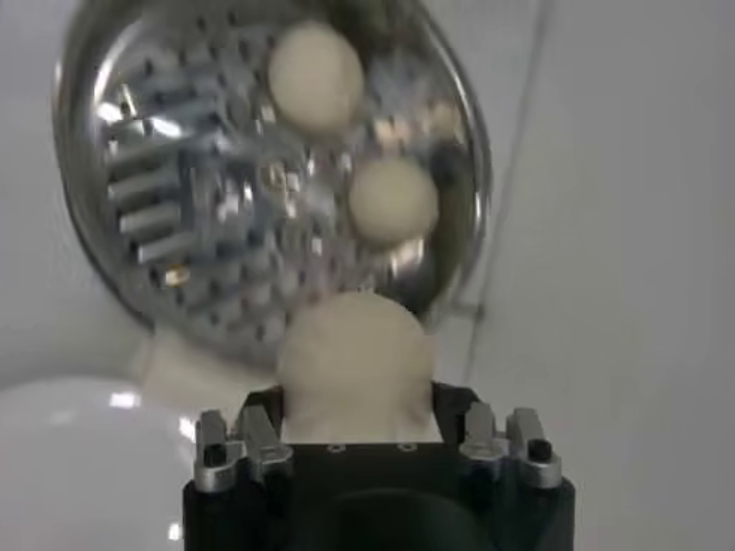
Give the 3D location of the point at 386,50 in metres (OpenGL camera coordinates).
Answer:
(0.015, 0.183, -0.407)

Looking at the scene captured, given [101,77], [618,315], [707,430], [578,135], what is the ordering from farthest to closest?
[578,135] > [618,315] > [707,430] > [101,77]

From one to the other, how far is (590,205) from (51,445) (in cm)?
56.6

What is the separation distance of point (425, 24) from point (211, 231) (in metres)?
0.221

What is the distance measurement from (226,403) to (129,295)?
95 millimetres

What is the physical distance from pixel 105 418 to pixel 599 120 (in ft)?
1.950

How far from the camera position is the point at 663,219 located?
1.519 ft

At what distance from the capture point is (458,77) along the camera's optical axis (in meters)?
0.379

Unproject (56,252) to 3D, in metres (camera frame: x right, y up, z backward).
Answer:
(-0.281, 0.021, -0.430)

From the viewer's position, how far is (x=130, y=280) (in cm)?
31.3

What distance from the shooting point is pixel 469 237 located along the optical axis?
362 millimetres

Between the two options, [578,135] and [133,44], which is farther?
[578,135]

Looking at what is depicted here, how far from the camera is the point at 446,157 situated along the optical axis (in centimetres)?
39.3

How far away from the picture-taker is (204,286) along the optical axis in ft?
1.143

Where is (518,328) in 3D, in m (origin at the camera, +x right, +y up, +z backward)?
(0.168, -0.059, -0.563)

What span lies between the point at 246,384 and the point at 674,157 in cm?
43.9

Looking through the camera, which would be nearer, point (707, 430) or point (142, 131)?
point (142, 131)

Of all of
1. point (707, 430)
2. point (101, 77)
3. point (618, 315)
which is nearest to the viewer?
point (101, 77)

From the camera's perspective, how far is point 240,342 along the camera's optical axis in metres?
0.358

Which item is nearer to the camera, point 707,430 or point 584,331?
point 707,430

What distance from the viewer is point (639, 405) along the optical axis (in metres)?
0.419

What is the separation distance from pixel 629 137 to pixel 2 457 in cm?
65.8

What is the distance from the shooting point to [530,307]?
1.836 ft
